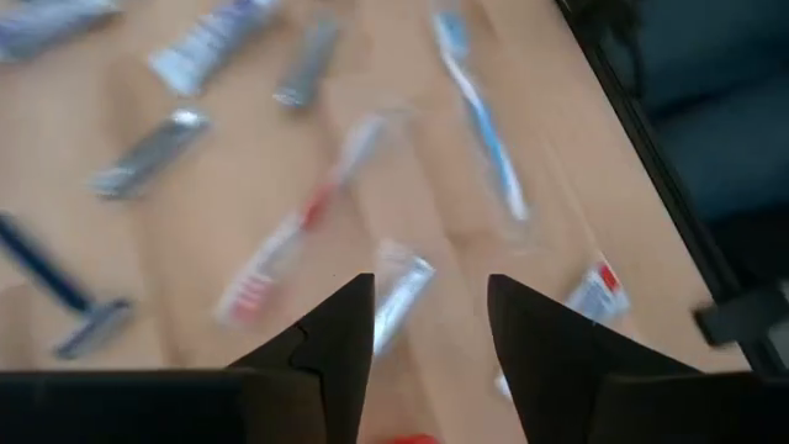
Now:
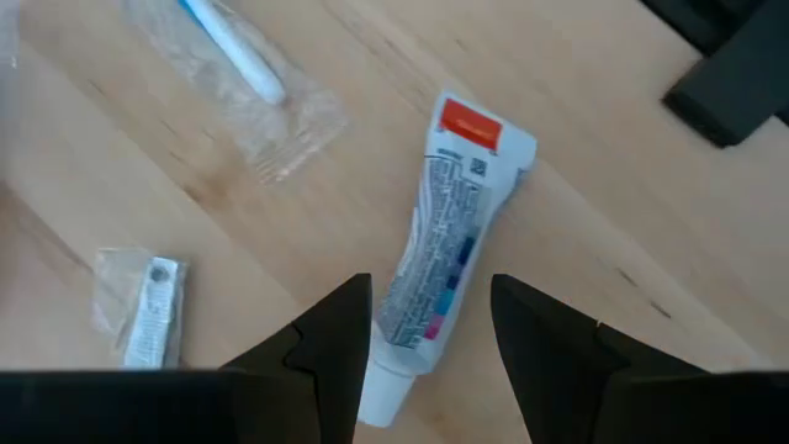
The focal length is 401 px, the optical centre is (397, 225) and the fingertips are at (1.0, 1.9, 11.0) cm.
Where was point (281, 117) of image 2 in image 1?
[522, 228]
